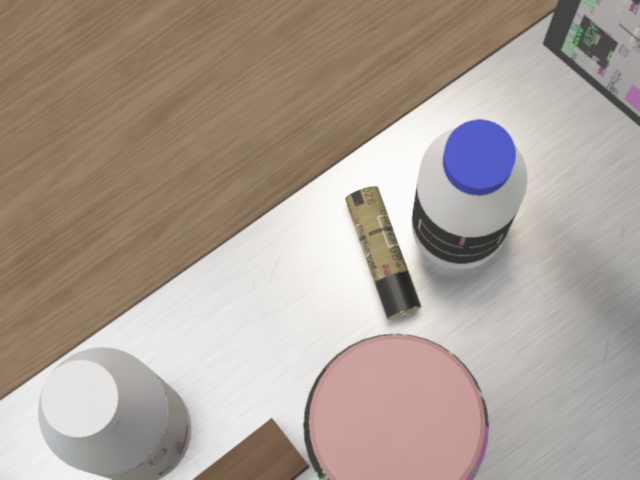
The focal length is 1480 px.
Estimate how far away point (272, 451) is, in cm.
70.5
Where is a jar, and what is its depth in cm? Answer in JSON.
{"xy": [395, 413], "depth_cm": 63.1}
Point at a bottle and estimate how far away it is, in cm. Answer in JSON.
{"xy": [113, 416], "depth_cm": 57.7}
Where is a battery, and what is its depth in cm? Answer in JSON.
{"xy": [382, 252], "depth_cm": 72.7}
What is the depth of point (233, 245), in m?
0.749
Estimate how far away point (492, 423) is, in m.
0.727
